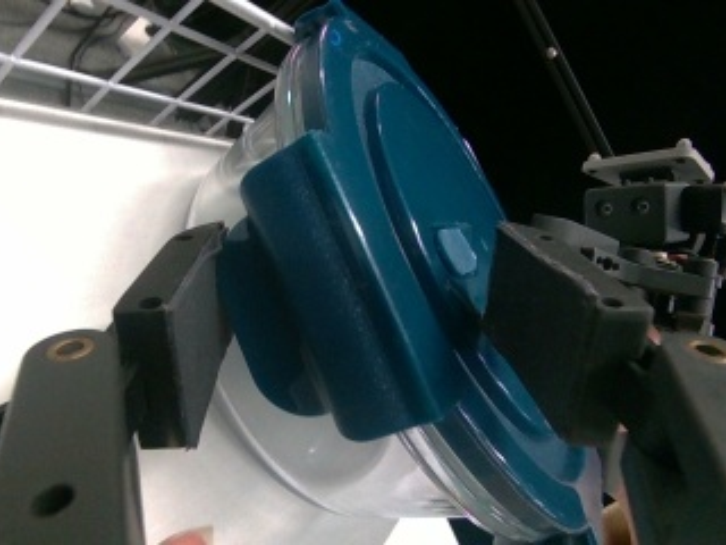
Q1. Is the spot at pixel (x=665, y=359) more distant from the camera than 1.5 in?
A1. yes

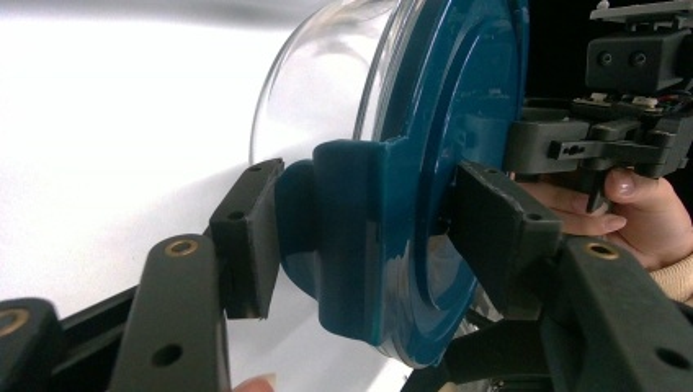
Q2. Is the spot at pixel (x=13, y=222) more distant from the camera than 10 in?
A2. no

